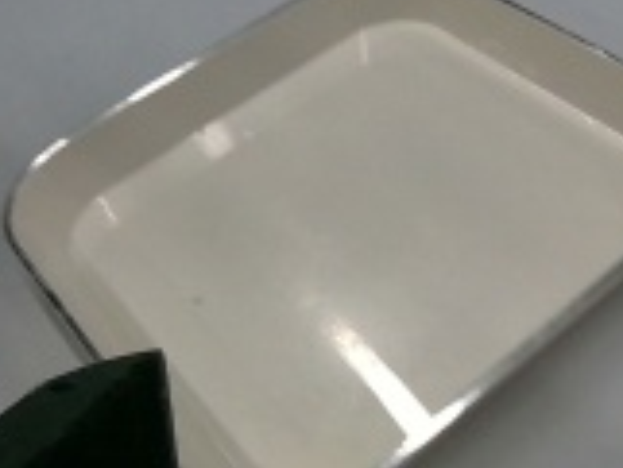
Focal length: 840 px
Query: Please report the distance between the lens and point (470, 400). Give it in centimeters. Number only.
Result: 17
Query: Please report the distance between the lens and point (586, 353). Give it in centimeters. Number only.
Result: 18
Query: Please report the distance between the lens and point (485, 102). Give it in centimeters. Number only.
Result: 25
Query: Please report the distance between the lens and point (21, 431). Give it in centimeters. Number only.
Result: 8
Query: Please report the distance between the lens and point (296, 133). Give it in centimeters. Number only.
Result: 26
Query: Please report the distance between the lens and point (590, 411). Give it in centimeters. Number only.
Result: 17
